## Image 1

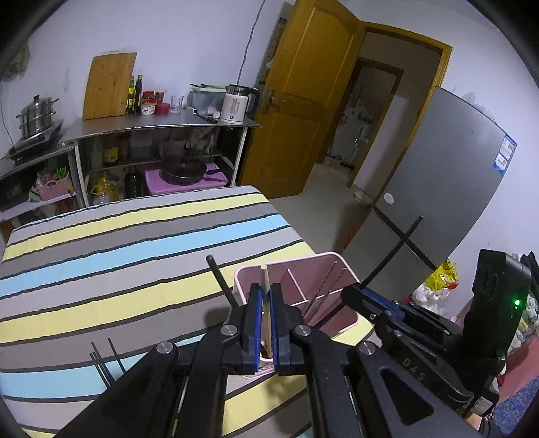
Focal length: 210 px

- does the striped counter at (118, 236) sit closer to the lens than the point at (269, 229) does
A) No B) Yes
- B
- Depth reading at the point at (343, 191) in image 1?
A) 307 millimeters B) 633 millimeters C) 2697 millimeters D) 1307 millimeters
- C
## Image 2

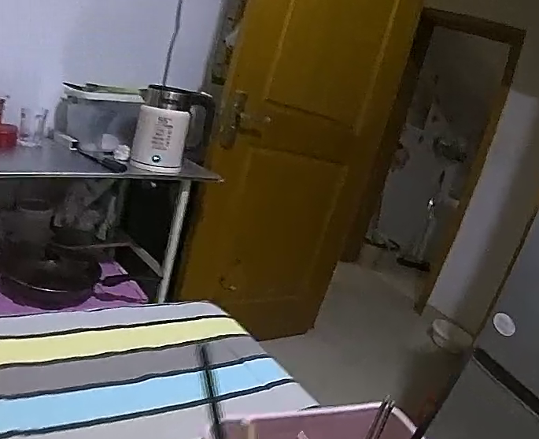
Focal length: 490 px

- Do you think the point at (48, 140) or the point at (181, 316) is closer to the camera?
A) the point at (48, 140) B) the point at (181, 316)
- B
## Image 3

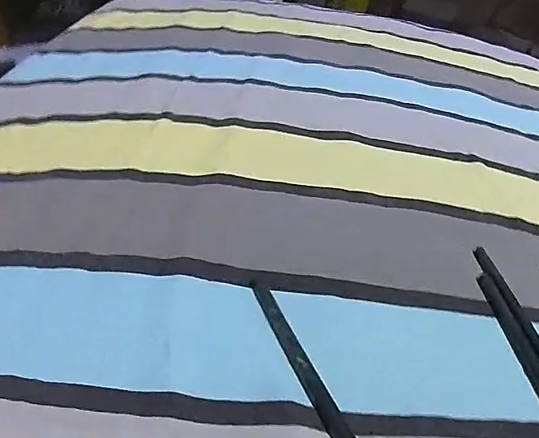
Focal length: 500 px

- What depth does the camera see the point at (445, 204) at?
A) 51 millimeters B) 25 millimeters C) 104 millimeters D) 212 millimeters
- D
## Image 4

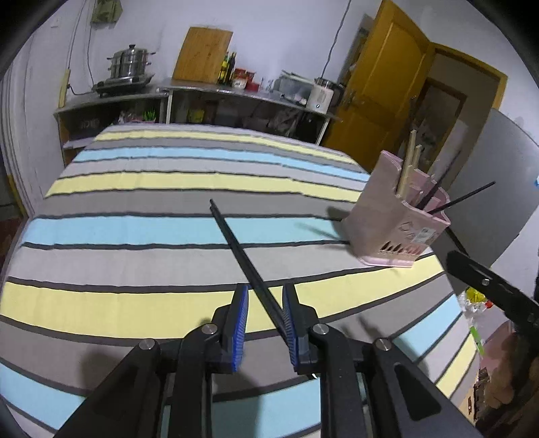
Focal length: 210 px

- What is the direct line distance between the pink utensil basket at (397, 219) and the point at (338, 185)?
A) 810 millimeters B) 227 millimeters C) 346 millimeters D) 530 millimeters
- B
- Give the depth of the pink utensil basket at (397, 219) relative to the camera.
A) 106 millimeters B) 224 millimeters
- B
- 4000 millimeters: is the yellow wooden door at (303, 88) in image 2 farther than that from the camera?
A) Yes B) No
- B
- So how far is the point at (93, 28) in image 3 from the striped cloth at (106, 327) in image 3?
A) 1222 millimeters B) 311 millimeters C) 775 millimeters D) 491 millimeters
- B
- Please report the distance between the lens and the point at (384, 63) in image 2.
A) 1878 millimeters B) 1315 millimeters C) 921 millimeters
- A
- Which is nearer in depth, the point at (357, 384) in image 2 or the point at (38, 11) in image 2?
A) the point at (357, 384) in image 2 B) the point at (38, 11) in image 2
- B
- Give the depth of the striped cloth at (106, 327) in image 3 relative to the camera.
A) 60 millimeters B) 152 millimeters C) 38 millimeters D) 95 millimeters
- B
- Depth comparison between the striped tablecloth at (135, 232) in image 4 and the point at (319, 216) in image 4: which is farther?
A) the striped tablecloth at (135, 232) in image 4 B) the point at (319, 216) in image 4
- B
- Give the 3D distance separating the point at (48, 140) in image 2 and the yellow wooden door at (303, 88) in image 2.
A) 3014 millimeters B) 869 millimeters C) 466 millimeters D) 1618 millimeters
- B
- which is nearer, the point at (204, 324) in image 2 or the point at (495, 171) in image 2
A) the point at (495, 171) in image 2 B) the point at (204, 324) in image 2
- B
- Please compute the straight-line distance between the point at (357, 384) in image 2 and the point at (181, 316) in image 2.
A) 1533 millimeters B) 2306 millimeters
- A
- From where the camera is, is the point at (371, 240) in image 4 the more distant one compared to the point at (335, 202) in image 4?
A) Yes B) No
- B
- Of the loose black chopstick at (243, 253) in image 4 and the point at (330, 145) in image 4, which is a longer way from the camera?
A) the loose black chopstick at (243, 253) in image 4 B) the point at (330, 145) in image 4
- B
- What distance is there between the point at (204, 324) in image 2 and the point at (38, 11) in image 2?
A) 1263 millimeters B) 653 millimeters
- A
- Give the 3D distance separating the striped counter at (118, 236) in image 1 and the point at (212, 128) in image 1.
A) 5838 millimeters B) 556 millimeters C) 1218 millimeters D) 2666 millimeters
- C
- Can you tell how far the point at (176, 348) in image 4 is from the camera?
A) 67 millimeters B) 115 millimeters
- A
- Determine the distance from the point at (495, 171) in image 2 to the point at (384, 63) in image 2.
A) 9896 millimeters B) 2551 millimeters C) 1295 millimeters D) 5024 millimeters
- C
